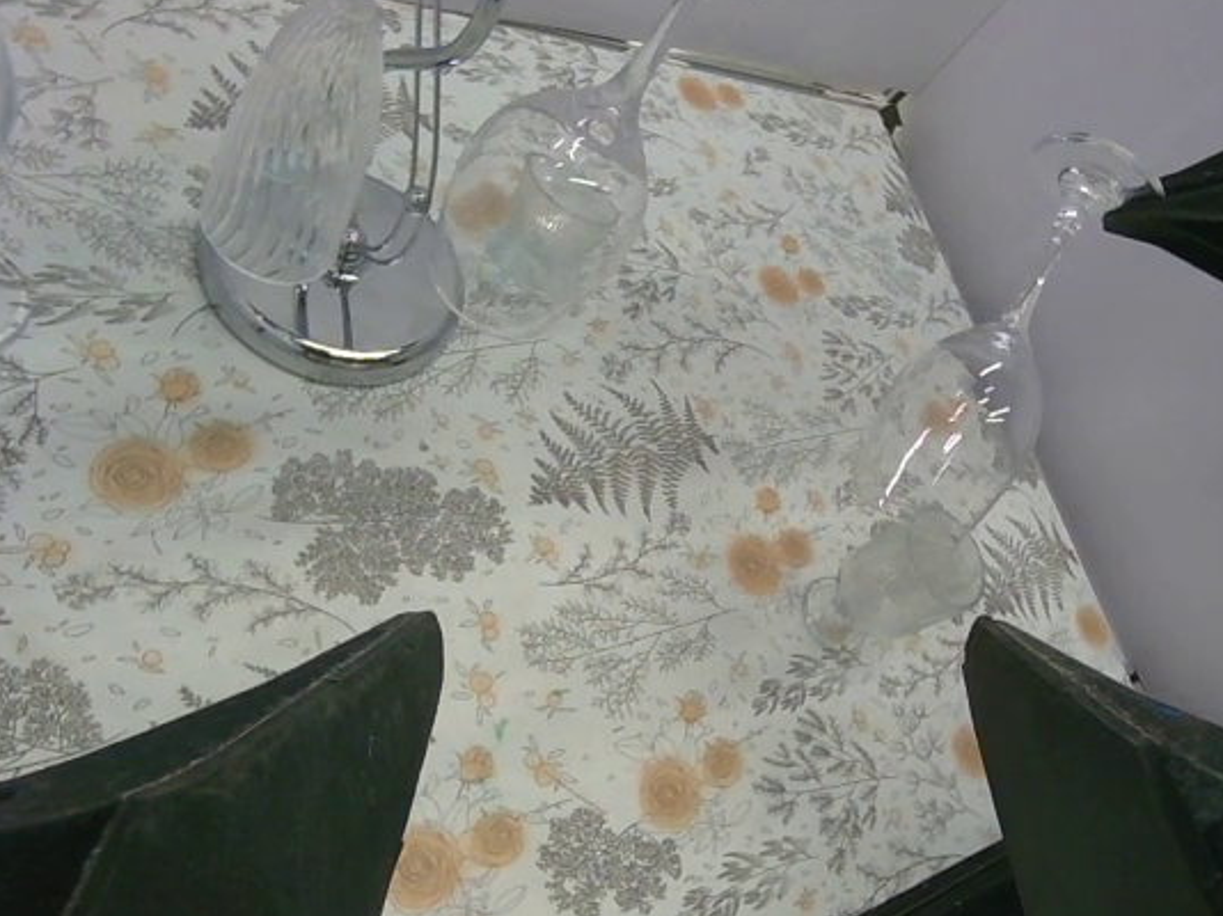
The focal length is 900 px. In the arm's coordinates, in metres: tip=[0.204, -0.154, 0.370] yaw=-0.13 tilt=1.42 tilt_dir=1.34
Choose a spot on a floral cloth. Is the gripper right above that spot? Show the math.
Floral cloth: at (672, 786)
Going straight down, the gripper lands at: (297, 882)
Error right in the picture ~ 0.193 m
Error up in the picture ~ 0.069 m
Picture right, in the arm's axes = (cos(yaw), sin(yaw)) = (cos(-0.13), sin(-0.13)) = (0.992, -0.130)
Picture up, in the arm's axes = (-sin(yaw), cos(yaw)) = (0.130, 0.992)
Move = error right * picture right + error up * picture up = 0.193 * (0.992, -0.130) + 0.069 * (0.130, 0.992) = (0.200, 0.043) m
New position = tip + move = (0.204, -0.154) + (0.200, 0.043) = (0.404, -0.111) m
Distance to move = sqrt(0.200**2 + 0.043**2) = 0.205 m
Lined up (within 0.02 m)? 0.205 >= 0.02, so no
